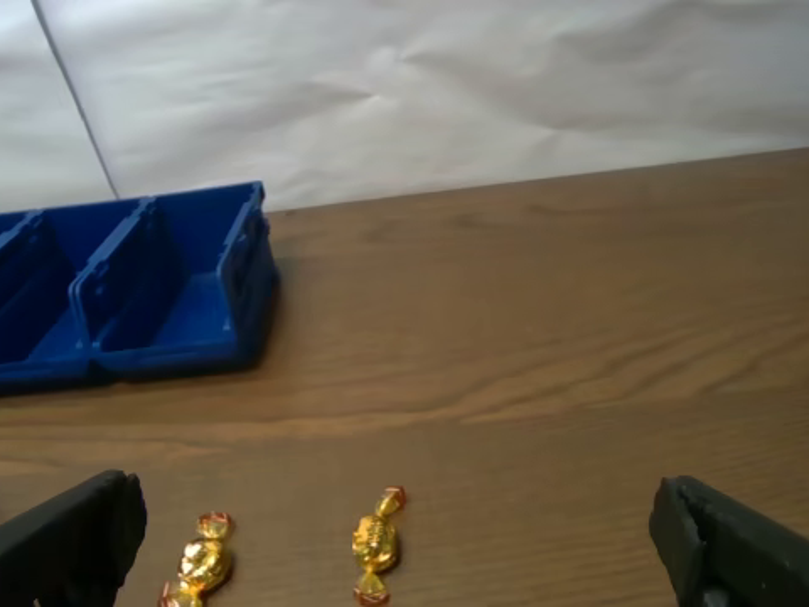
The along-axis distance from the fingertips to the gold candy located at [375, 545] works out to 100 millimetres.
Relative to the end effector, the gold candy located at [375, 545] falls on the left.
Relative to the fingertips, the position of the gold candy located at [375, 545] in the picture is lower.
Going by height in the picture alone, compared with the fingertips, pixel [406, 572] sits lower.
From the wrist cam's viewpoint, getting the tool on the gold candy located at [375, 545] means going down.
